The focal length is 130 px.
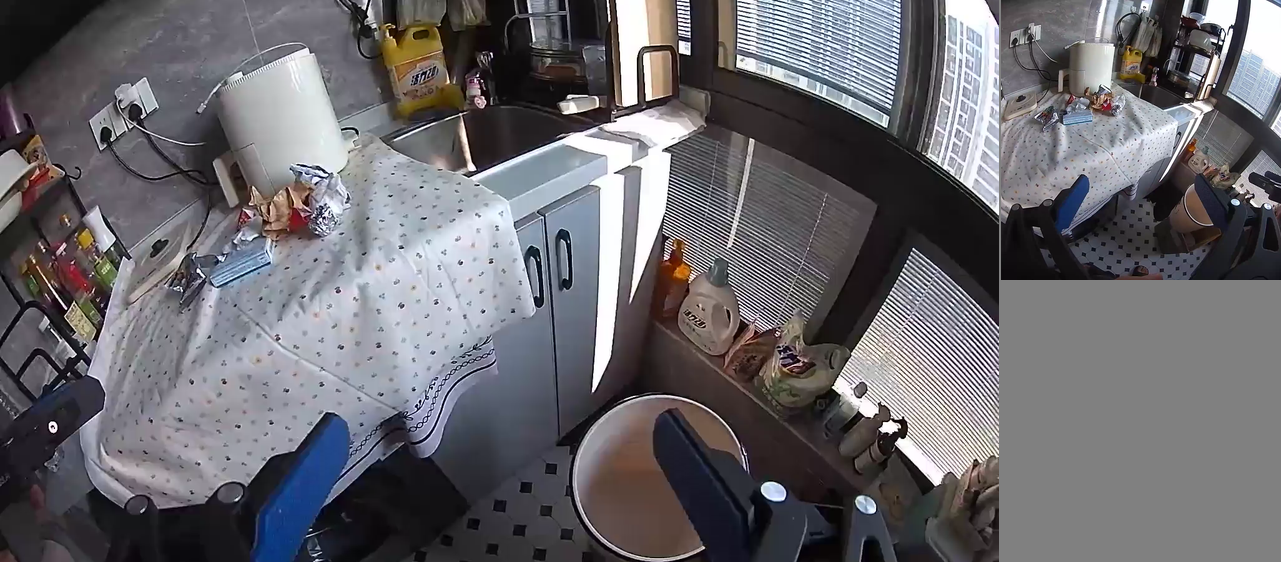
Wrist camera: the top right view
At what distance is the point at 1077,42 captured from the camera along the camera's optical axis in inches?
15.42

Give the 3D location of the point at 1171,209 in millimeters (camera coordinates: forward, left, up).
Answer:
(1134, -297, -675)

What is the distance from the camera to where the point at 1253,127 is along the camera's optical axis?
0.678 metres

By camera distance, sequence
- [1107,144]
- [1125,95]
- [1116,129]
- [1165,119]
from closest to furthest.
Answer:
1. [1107,144]
2. [1116,129]
3. [1165,119]
4. [1125,95]

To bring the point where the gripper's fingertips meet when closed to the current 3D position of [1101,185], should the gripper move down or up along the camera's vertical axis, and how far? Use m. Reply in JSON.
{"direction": "down", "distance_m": 0.109}

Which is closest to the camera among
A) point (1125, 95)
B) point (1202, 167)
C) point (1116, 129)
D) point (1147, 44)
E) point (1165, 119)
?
point (1116, 129)

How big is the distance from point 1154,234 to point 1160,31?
162.3cm

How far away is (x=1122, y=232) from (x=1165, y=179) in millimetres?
638

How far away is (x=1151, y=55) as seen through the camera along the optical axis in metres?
0.822

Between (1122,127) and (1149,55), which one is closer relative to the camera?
(1122,127)

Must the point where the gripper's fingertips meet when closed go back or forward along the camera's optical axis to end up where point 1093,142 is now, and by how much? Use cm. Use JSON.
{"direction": "forward", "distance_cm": 22.6}

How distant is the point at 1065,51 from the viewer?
1.688ft

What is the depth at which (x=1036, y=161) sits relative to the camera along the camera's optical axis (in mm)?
262

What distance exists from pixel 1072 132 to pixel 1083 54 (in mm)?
325

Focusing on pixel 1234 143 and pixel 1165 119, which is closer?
pixel 1165 119

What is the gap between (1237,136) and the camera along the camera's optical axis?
0.798m

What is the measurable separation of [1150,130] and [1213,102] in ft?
2.175

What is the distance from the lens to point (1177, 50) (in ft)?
2.712

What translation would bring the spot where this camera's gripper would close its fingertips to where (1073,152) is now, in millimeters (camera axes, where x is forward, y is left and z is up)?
(183, 176, 0)

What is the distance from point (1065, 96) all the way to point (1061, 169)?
0.399 metres

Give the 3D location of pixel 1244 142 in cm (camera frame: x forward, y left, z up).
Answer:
(76.0, -76.7, -1.8)

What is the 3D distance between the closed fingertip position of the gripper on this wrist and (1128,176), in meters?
0.336

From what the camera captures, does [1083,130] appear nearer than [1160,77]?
Yes

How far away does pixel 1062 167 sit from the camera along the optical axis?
0.883ft

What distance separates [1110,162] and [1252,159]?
1008mm

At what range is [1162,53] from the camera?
0.827 metres

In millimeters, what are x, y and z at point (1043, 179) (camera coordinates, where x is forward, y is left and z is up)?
(234, 225, -91)
